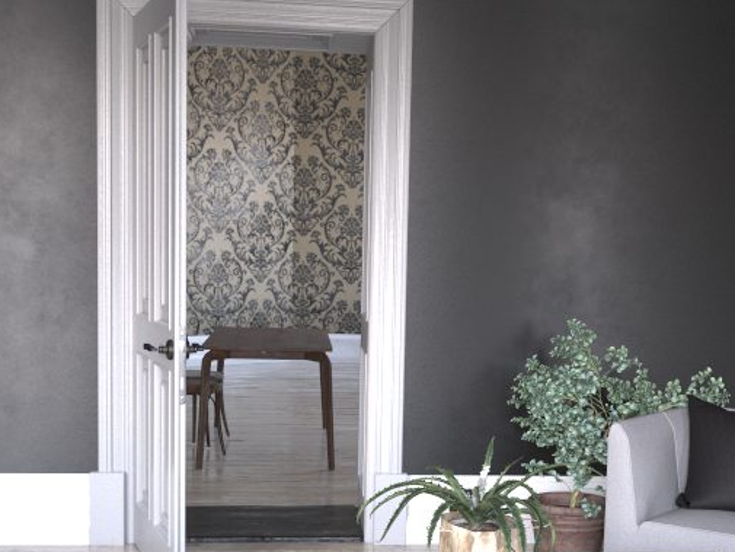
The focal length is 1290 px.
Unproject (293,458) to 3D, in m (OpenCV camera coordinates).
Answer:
(-0.49, 1.19, 8.45)

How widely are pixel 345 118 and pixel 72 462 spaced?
9.49 metres

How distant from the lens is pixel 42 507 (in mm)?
5975

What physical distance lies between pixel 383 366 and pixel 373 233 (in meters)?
0.62

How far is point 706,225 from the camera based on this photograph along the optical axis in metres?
6.12

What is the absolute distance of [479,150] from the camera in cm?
605

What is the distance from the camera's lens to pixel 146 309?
5.77 metres

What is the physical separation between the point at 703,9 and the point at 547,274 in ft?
4.73

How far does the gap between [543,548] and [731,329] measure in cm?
155

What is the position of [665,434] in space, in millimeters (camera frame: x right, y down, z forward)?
(1130, 598, 4793)

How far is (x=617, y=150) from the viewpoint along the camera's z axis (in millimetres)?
6092

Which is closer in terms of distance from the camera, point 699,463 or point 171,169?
point 699,463

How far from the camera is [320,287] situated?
15.1 meters

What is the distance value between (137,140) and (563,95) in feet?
6.39

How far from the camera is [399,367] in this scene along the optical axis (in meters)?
6.03

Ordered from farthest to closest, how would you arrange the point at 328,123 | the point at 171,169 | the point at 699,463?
the point at 328,123 → the point at 171,169 → the point at 699,463

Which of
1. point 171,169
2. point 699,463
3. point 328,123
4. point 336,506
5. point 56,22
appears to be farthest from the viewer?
point 328,123

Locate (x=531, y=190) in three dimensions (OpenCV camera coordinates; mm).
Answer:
(773, -402, 6075)

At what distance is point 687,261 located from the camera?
20.1ft

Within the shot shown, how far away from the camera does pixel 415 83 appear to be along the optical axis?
603 cm

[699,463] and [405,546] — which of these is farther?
[405,546]

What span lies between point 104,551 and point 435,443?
62.6 inches

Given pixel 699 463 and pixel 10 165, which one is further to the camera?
pixel 10 165
